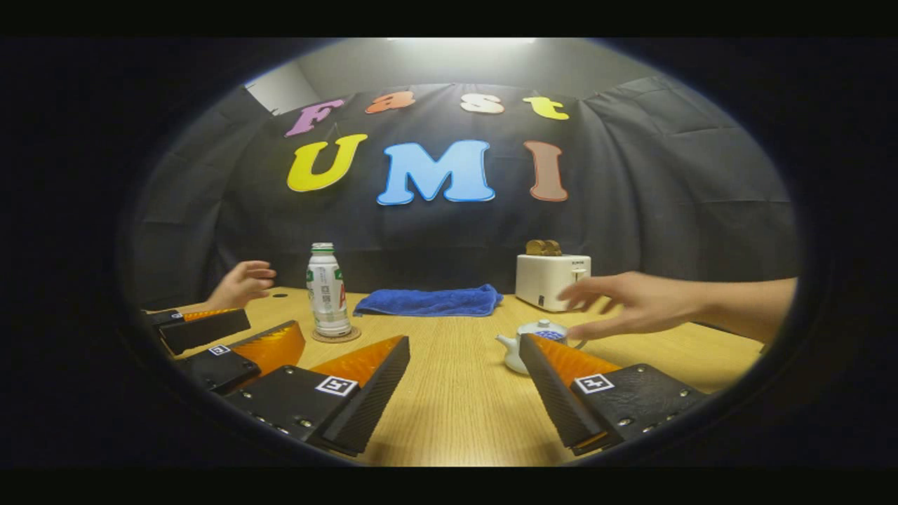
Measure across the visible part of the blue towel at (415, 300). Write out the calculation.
Actual size ≈ 35.2 cm
Edges: (361, 300), (501, 300)
Size in pixels = 501 - 361 = 140 px
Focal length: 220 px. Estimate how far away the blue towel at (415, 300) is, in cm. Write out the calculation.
Depth = focal length · actual size / size in pixels = 220 · 35.2 / 140 = 55.3 cm
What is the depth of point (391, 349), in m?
0.123
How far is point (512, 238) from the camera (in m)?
0.709
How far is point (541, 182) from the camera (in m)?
0.706
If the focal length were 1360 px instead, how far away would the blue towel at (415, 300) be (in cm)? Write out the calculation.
Depth = focal length · actual size / size in pixels = 1360 · 35.2 / 140 = 341.9 cm
